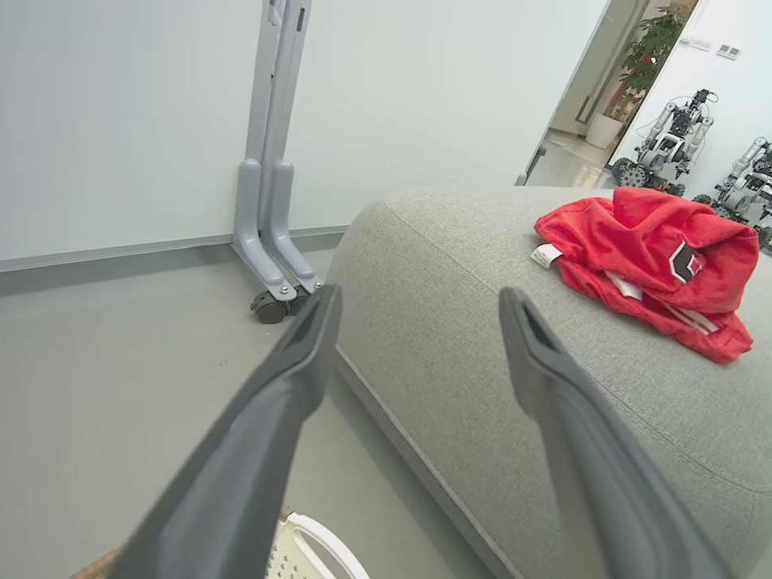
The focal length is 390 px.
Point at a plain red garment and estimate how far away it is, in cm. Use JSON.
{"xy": [646, 236], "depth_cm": 37.9}
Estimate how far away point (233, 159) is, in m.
0.690
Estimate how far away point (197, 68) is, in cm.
57.0
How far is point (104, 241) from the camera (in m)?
0.617
